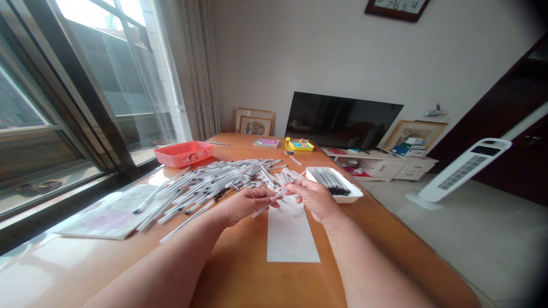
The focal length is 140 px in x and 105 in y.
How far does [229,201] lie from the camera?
270 mm

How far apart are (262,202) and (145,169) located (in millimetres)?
1048

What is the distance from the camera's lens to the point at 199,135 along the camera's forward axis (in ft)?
3.90

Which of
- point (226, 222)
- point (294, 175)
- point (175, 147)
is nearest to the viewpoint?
point (226, 222)

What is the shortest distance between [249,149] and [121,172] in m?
0.81

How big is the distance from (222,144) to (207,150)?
279mm

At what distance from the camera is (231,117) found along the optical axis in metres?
1.77

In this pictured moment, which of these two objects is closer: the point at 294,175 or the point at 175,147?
the point at 294,175

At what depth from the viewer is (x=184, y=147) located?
0.66 m

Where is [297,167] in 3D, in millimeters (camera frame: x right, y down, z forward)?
(105, 63, 648)

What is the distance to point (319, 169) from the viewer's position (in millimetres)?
567

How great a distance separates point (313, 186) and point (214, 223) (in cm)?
21.5

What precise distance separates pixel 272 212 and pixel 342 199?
21.9 cm

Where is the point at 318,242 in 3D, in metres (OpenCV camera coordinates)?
(0.094, 0.246, 0.298)

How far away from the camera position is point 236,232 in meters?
0.30

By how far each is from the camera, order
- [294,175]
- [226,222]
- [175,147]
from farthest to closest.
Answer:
1. [175,147]
2. [294,175]
3. [226,222]

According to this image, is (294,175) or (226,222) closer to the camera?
(226,222)

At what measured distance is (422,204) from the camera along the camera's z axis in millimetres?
1747

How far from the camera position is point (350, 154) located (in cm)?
187.1

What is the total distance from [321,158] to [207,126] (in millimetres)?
1038

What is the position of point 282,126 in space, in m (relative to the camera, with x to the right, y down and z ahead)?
(0.086, -0.514, 1.656)

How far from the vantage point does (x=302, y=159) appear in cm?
77.0
